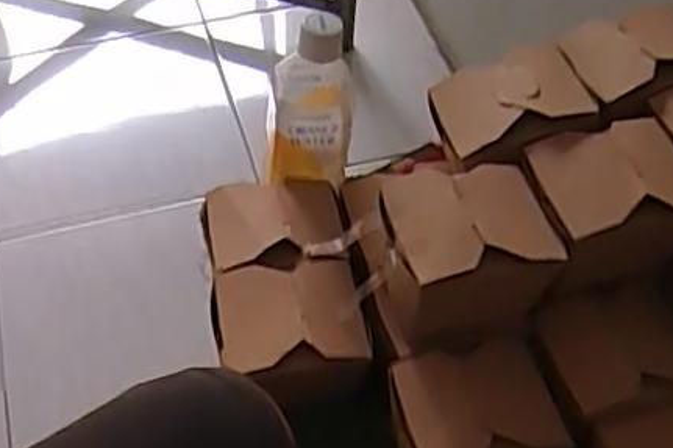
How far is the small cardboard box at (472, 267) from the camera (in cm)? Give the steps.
Opposite edges: (396, 252), (566, 252)
True size ≈ 11.2 cm
Apparent size = 566 - 396 = 170 px
Focal length ≈ 910 px
Depth = focal length * true size / apparent size = 910 * 11.2 / 170 = 60.0 cm
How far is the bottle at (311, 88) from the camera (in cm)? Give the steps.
Opposite edges: (317, 10), (305, 181)
True size ≈ 12.8 cm
Apparent size = sqrt((317 - 305)^2 + (181 - 10)^2) = 171 px
Depth = focal length * true size / apparent size = 910 * 12.8 / 171 = 68.1 cm
